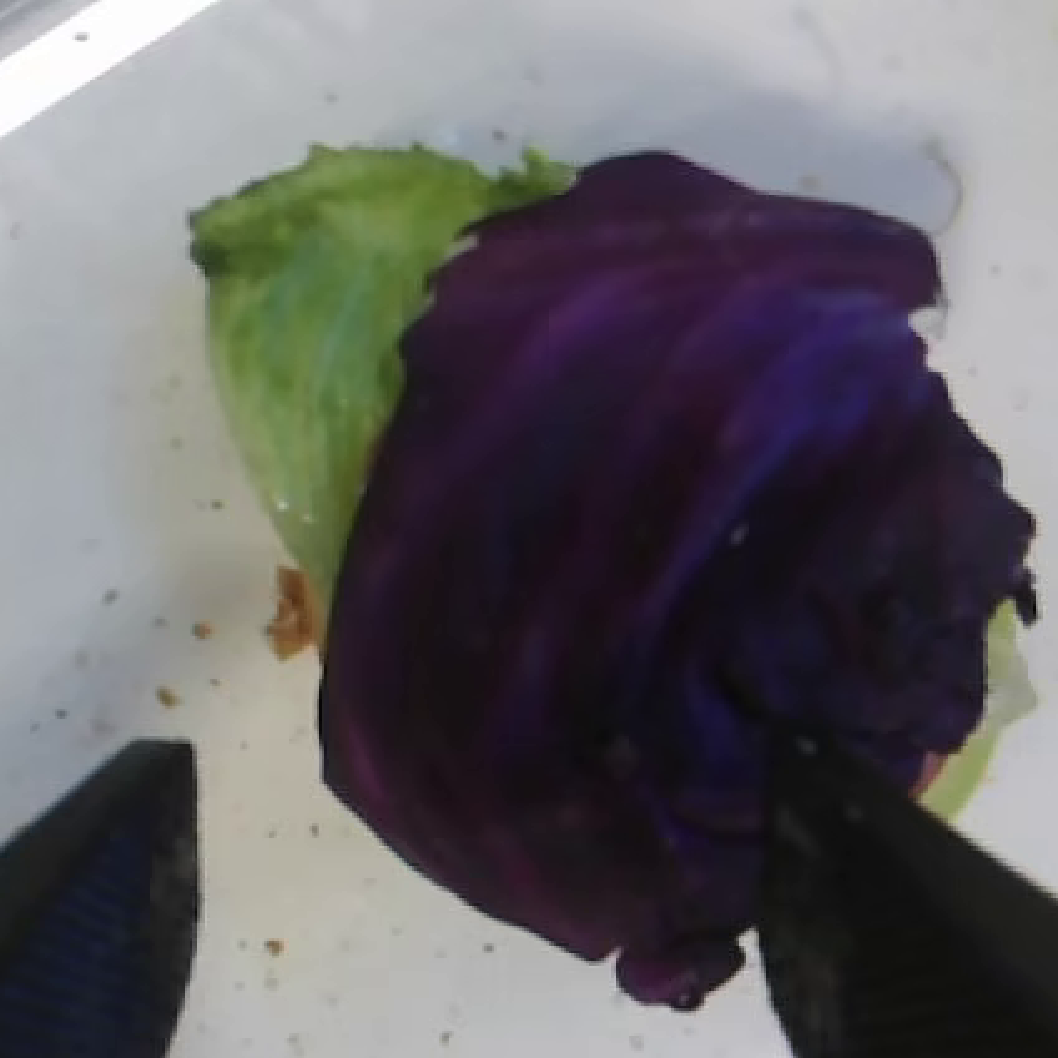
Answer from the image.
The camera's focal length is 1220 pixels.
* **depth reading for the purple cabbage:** 12.9 centimeters
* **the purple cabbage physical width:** 7.6 centimeters
